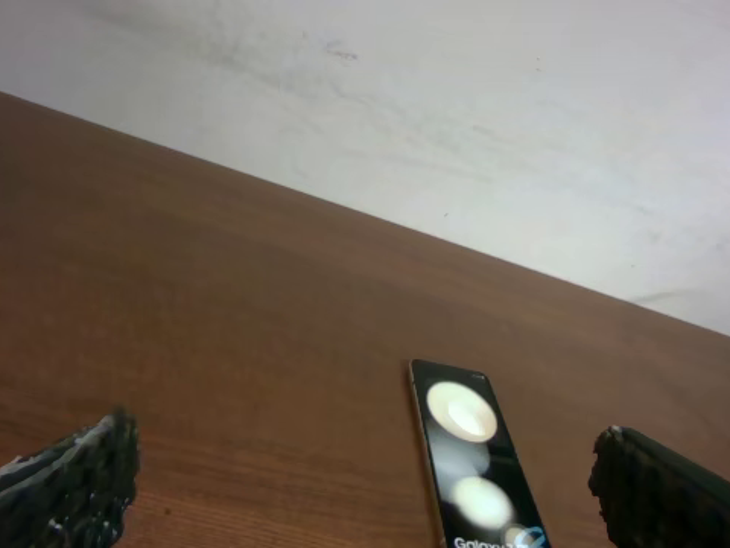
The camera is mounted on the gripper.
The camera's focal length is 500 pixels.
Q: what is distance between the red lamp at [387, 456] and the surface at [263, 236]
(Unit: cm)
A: I'd need a view that shows the red lamp, and this one doesn't.
